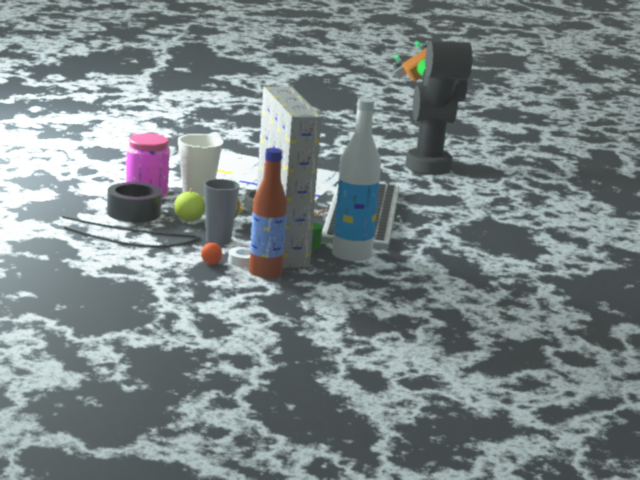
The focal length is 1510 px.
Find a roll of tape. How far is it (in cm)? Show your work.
Location: (134, 202)
Edges: (107, 202), (160, 202)
Span in the image = 160 - 107 = 53 px
Real span ~ 10.2 cm
Distance from the camera = focal length * real span / span in the image = 1510 * 10.2 / 53 = 290.6 cm
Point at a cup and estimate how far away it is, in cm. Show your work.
Location: (220, 209)
Edges: (222, 179), (222, 244)
Span in the image = 244 - 179 = 65 px
Real span ~ 12.4 cm
Distance from the camera = focal length * real span / span in the image = 1510 * 12.4 / 65 = 288.1 cm
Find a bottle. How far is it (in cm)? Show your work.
Location: (269, 220)
Edges: (265, 277), (274, 148)
Span in the image = sqrt((274 - 265)**2 + (277 - 148)**2) = 129 px
Real span ~ 23.7 cm
Distance from the camera = focal length * real span / span in the image = 1510 * 23.7 / 129 = 277.4 cm
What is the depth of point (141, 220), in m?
2.917
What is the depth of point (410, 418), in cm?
223.2
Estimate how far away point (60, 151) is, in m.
3.296
